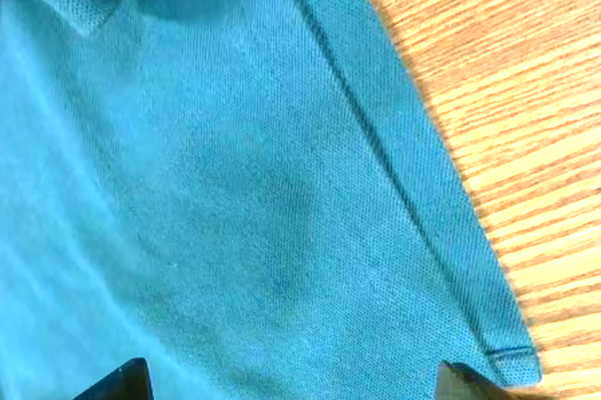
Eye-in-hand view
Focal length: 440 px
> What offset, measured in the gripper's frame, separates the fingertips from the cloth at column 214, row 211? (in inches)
1.3 inches to the left, 0.3 inches up, 3.0 inches forward.
